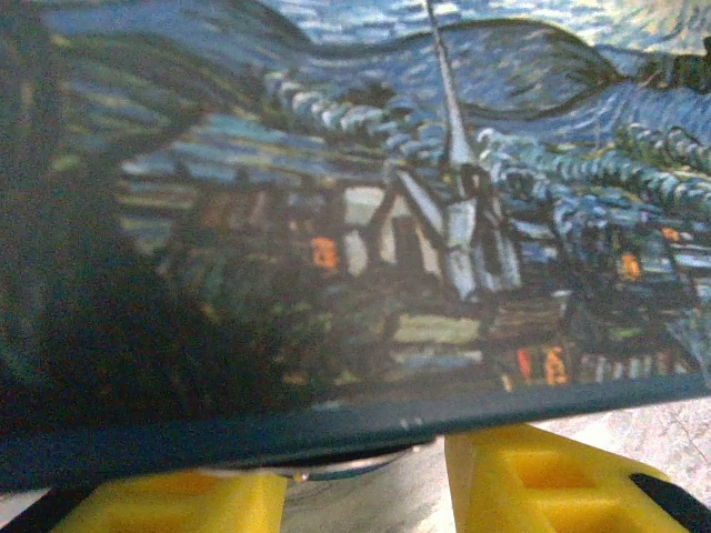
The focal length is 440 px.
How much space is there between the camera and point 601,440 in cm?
13.2

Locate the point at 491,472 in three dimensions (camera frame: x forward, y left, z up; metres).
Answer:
(0.064, -0.019, -0.030)

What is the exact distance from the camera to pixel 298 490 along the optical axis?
0.097m

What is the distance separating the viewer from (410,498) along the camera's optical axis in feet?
0.347

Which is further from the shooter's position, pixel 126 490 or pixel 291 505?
pixel 291 505

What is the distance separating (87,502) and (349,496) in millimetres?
60

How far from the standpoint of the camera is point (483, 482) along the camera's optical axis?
6.6 cm

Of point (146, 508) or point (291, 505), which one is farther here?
point (291, 505)

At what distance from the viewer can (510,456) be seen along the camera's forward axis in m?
0.068

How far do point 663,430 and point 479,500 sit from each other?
0.112m

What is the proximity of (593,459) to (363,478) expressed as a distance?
0.179ft

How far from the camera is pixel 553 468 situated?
70 mm

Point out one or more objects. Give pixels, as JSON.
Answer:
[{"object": "thin blue-grey curved bar", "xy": [354, 470]}]

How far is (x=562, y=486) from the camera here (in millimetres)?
71

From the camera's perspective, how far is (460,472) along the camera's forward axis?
8.1 cm

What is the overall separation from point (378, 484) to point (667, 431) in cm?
10.6

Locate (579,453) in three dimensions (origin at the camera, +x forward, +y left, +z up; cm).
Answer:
(6.8, -3.5, -3.0)

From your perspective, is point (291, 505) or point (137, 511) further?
point (291, 505)
